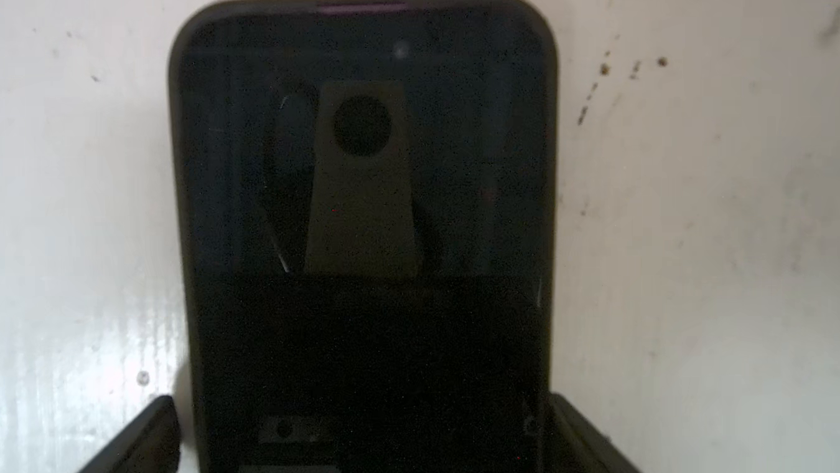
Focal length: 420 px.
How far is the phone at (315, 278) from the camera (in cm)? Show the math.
Real size ≈ 7.5 cm
Opposite edges: (184, 279), (550, 277)
Apparent size = √((550 − 184)² + (279 − 277)²) = 366 px
Depth = focal length × real size ÷ apparent size = 420 × 7.5 ÷ 366 = 8.6 cm
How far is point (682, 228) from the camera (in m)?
0.095
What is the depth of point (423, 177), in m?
0.085
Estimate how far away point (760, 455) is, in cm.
10.1
